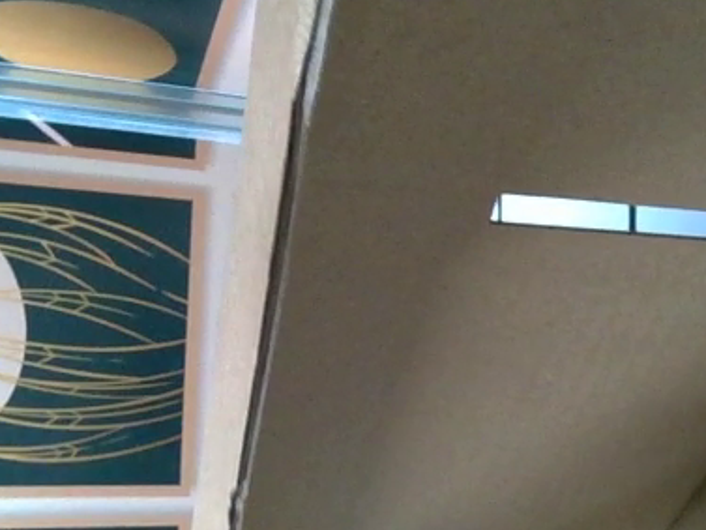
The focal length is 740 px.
Operator: Give the depth of the spot at [173, 499] relative to the camera.
Robot: Looks like 75.8 cm.
Operator: How far is the spot at [141, 334] from where the picture was taken?
Robot: Close to 77.2 cm.
Operator: Which of these two is further from the camera: the spot at [180, 248], the spot at [210, 25]?
Robot: I think the spot at [180, 248].
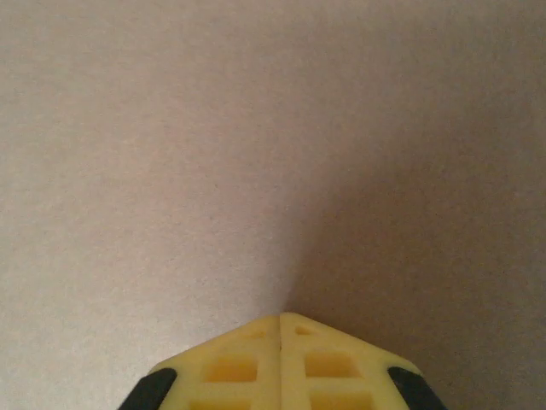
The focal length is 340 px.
Operator: Give the depth of the spot at [251, 125] relative to the camera.
Robot: Looks like 10.1 cm.
Operator: How far is the spot at [159, 17] from where the picture was taken?
Robot: Close to 11.0 cm.
Operator: Which of these two is further from the camera: the spot at [382, 205], the spot at [21, 307]?
Robot: I think the spot at [21, 307].
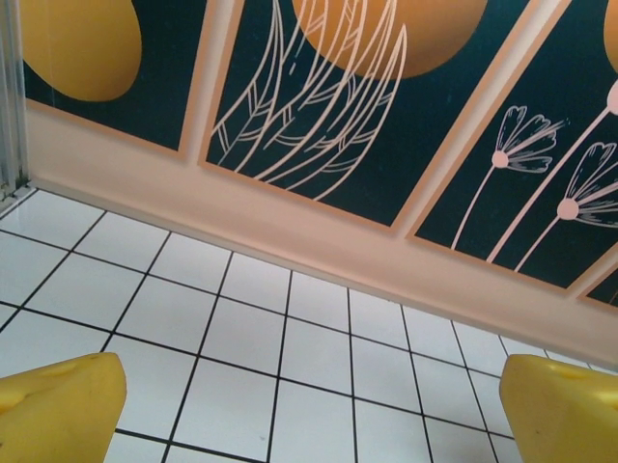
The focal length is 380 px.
Operator: Give the depth of the spot at [300, 446] relative to the camera.
Robot: Looks like 40.9 cm.
Operator: How far is the spot at [401, 341] from where the picture was taken?
Robot: Close to 58.9 cm.
Operator: Which of these two is further from the camera: the spot at [338, 394], the spot at [243, 151]?
Robot: I think the spot at [243, 151].
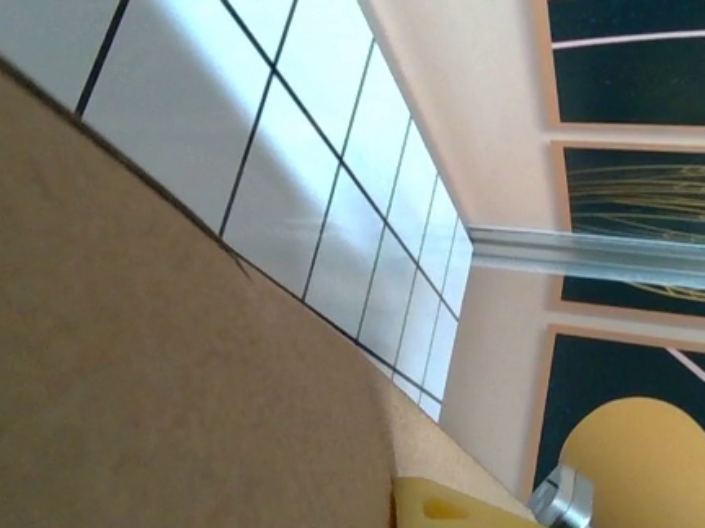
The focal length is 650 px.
Operator: Give the depth of the spot at [488, 219] relative to the camera.
Robot: Looks like 82.0 cm.
Operator: How far is the spot at [216, 80] from where the picture was taken?
Robot: Close to 30.0 cm.
Operator: Which of these two is further from the camera: the spot at [616, 170], the spot at [394, 178]?
Robot: I think the spot at [616, 170].
